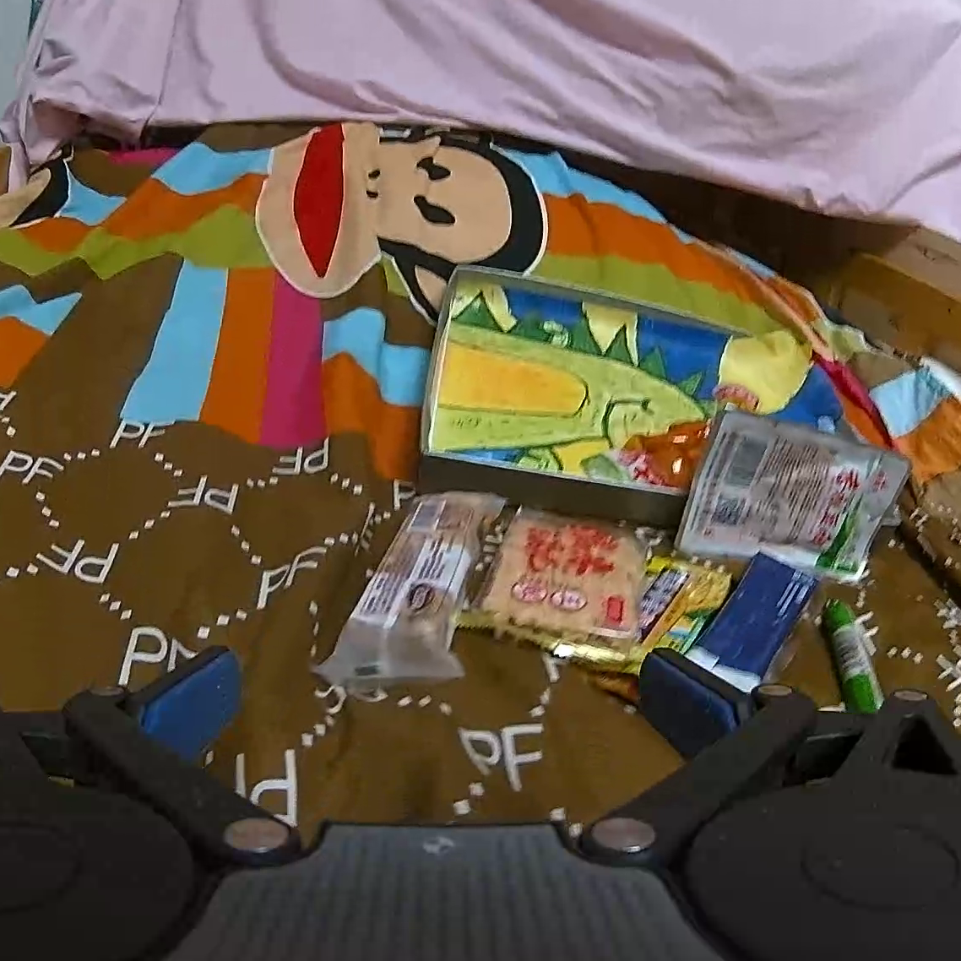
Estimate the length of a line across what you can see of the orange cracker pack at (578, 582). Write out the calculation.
Physical size ≈ 7.4 cm
Edge pixels: (493, 568), (642, 593)
Apparent size = √((642 − 493)² + (593 − 568)²) = 151 px
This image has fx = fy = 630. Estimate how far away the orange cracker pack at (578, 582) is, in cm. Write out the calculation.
Depth = focal length × physical size ÷ apparent size = 630 × 7.4 ÷ 151 = 30.9 cm
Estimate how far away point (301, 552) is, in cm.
27.8
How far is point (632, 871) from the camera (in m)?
0.05
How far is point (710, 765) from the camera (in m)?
0.07
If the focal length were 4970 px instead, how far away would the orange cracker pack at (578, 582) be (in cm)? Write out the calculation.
Depth = focal length × physical size ÷ apparent size = 4970 × 7.4 ÷ 151 = 243.6 cm
